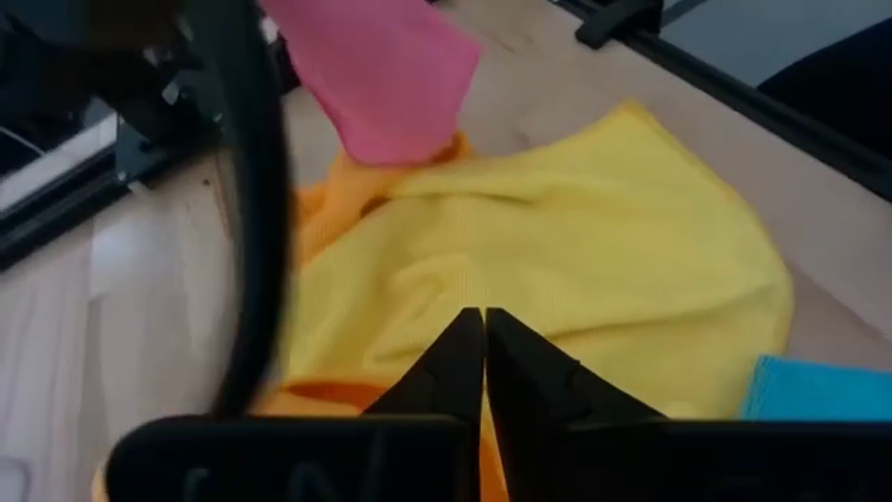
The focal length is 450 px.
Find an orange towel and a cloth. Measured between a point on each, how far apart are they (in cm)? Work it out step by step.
Orange towel: pixel (329, 204), depth ~ 26.8 cm
Cloth: pixel (587, 232), depth ~ 24.6 cm
Offset in the image plane ~ 14.7 cm
Depth offset = 26.8 - 24.6 = 2.2 cm
Distance = sqrt(offset in the image plane**2 + depth offset**2) = sqrt(14.7**2 + 2.2**2) = 14.9 cm
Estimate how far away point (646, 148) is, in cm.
26.4
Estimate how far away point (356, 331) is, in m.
0.24
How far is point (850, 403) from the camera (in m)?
0.17
